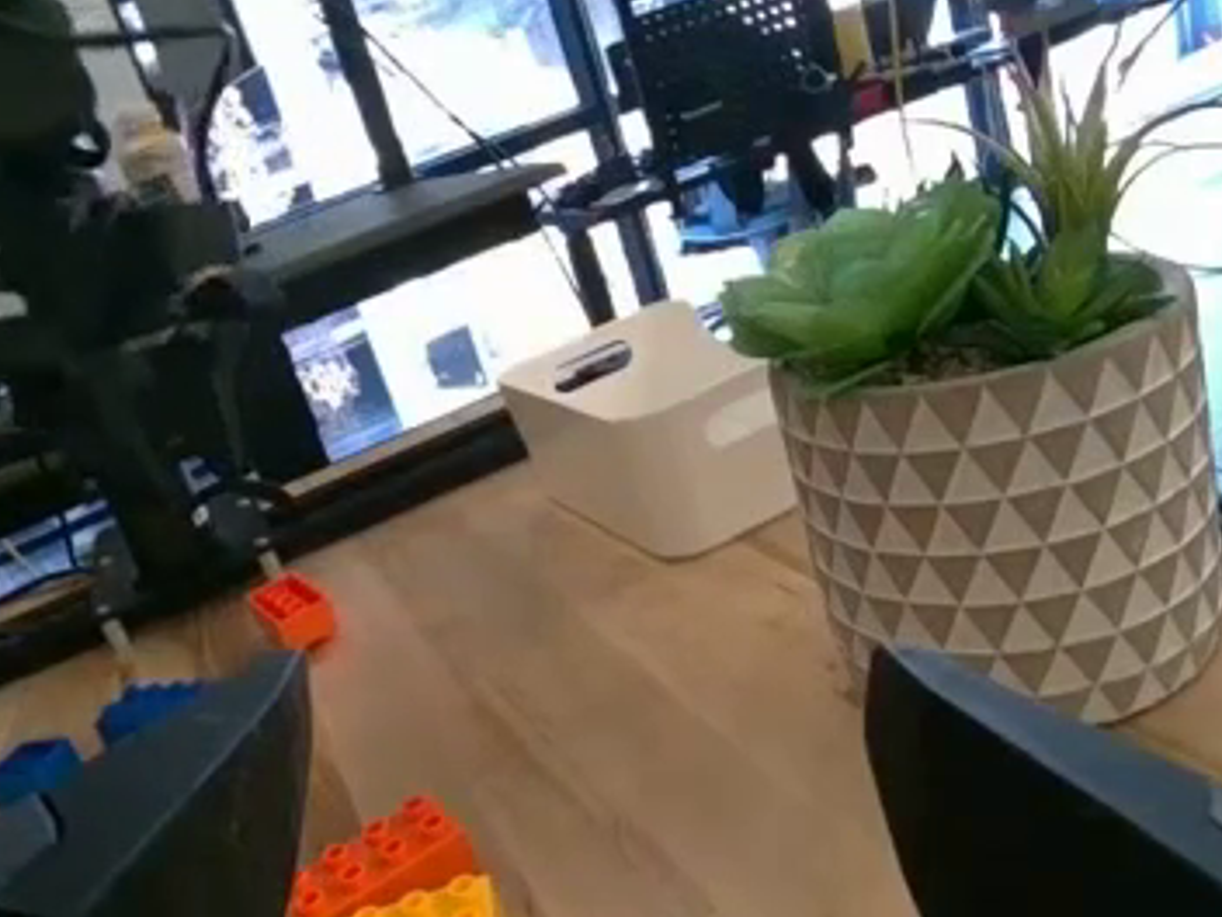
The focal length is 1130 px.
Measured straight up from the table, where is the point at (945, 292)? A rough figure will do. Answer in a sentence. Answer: It's 6 inches up.
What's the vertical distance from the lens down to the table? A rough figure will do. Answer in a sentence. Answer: The camera is at 10 inches.
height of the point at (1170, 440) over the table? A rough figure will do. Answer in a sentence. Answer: It's 4 inches up.
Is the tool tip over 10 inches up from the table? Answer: Nope
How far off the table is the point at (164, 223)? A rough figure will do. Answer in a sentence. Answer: Its height is 9 inches.
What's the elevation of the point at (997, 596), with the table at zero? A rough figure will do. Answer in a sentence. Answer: It's 2 inches up.
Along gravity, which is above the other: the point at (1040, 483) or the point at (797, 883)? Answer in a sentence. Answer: It's the point at (1040, 483).
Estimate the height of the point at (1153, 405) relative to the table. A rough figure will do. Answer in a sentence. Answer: Its height is 4 inches.
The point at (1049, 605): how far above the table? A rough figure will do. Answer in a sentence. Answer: Its height is 2 inches.
